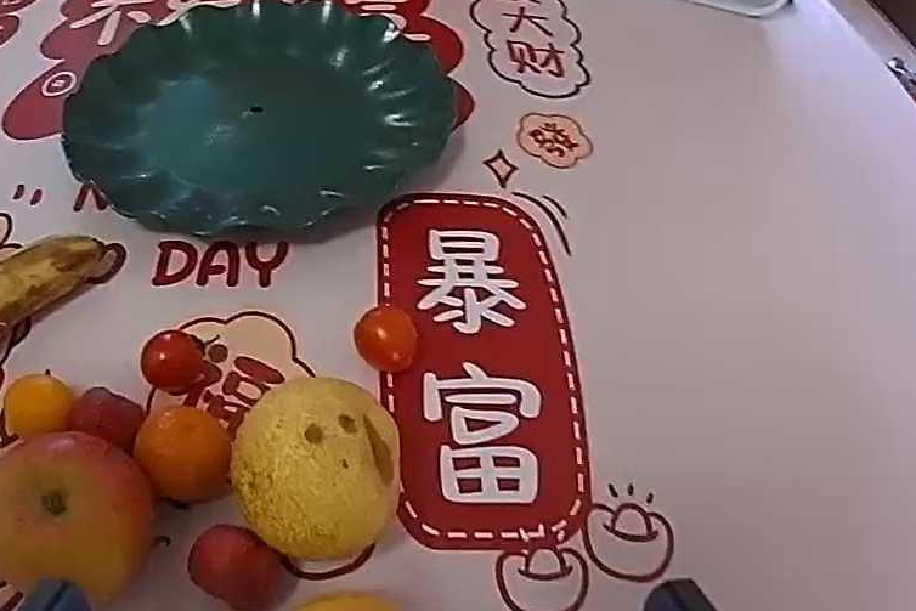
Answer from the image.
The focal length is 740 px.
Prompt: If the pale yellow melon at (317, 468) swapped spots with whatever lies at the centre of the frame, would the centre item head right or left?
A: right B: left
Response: B

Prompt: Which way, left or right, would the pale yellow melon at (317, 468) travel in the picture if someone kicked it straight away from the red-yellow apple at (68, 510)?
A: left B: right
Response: B

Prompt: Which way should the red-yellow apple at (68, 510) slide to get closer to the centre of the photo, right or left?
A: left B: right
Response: B

